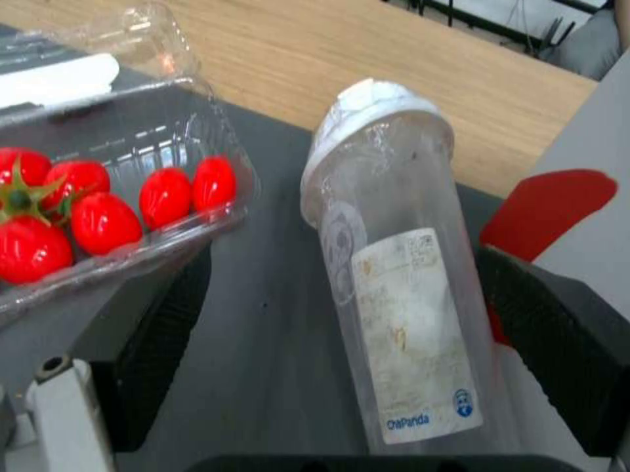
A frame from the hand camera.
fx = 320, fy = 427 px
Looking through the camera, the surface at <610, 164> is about 134 mm away.
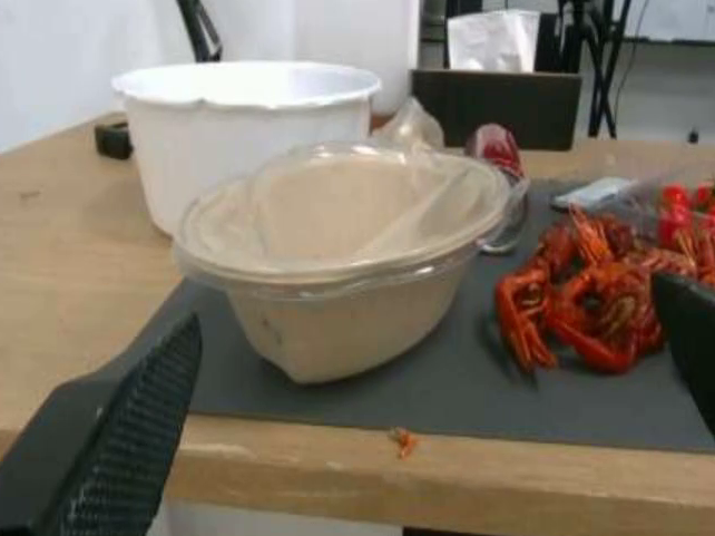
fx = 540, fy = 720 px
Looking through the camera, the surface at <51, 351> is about 322 mm away.
